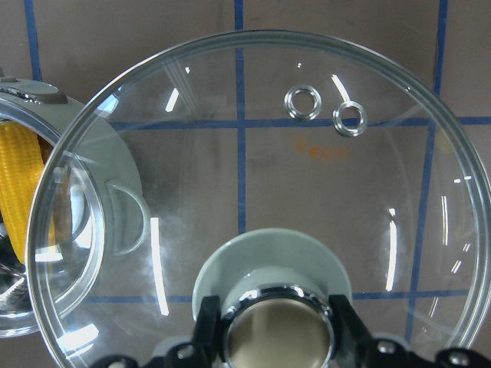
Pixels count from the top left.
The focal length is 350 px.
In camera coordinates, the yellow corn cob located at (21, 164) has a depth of 35.9 cm.
